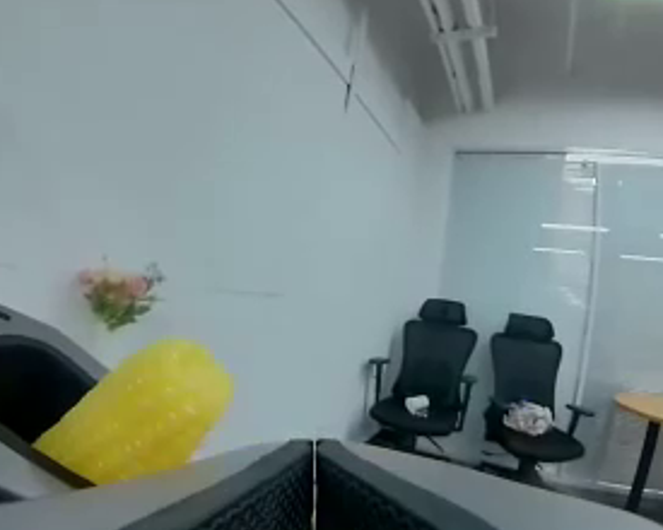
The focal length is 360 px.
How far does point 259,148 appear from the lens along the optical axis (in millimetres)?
1173

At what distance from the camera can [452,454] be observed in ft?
7.719

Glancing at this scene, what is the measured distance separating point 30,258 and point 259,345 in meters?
0.808

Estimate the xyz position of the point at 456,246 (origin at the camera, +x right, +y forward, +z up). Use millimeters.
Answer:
(908, 2563, 129)

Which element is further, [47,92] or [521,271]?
[521,271]

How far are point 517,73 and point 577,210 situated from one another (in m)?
1.161

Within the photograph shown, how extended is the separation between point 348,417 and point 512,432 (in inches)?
37.55

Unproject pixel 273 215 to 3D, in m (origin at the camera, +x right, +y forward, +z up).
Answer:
(-0.206, 1.276, 0.176)

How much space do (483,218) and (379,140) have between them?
100.6 cm

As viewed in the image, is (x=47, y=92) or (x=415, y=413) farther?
(x=415, y=413)

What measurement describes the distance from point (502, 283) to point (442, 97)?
1.527 meters

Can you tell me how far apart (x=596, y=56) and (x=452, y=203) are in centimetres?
164.0

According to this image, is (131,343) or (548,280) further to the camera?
(548,280)

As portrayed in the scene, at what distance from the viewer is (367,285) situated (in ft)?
6.757

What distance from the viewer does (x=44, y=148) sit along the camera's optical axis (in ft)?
1.944

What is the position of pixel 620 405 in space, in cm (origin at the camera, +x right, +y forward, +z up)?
(156.4, 161.0, -76.7)

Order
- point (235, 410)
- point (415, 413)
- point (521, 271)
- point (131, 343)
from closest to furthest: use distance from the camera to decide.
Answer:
point (131, 343)
point (235, 410)
point (415, 413)
point (521, 271)

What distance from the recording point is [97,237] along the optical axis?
0.722 m

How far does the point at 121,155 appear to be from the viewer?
2.465 ft

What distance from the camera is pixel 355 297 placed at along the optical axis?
6.335ft

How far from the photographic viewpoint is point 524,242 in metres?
2.367

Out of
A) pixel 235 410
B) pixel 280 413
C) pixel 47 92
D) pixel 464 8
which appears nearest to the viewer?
pixel 47 92

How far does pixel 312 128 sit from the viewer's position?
1.434 m
